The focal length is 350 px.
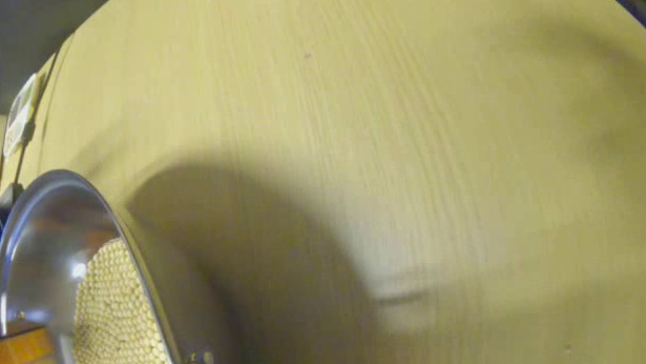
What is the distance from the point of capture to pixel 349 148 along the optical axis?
7.22 inches

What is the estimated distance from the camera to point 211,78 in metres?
0.239

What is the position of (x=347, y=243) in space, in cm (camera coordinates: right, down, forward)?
(1.3, 3.6, 17.3)

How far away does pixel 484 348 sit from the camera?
0.132m

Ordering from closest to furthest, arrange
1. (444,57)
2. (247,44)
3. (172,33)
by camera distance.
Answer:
1. (444,57)
2. (247,44)
3. (172,33)

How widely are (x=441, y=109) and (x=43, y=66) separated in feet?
2.282

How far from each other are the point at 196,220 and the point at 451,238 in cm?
16.2

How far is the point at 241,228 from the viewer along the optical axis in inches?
7.98

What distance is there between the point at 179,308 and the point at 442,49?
195 mm

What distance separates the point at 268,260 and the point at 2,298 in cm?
26.7

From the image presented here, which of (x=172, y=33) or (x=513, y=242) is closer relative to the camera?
(x=513, y=242)

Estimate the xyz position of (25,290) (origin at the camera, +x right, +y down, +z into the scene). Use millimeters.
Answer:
(-265, 94, 202)

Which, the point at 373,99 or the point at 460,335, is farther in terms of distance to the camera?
the point at 373,99

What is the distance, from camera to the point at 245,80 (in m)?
0.224

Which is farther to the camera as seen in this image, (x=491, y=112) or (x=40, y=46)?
(x=40, y=46)

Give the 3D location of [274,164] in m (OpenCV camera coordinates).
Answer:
(-0.028, -0.012, 0.201)

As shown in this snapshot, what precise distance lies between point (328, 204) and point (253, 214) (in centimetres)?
4.9

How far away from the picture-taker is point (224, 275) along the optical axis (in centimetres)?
20.1

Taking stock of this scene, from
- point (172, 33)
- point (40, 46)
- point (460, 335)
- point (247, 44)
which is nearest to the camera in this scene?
point (460, 335)

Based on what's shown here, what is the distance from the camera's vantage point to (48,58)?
454 mm

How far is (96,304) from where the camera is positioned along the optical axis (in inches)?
8.48

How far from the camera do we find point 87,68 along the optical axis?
35.5 cm

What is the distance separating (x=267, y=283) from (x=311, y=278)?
0.097 feet
